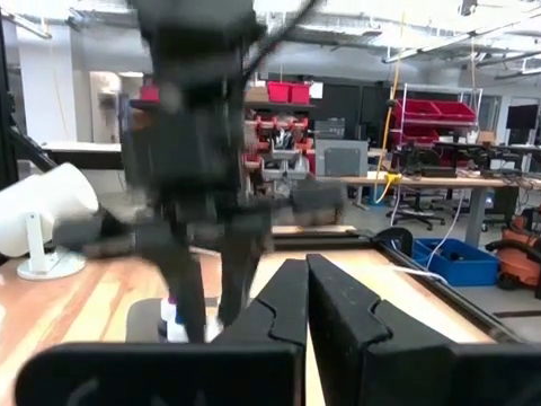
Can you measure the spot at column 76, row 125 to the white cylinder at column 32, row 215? 4.57 metres
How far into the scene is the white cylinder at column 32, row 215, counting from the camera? 0.56 metres
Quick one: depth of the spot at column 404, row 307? 0.54 metres
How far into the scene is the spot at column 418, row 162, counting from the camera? 2.75 metres
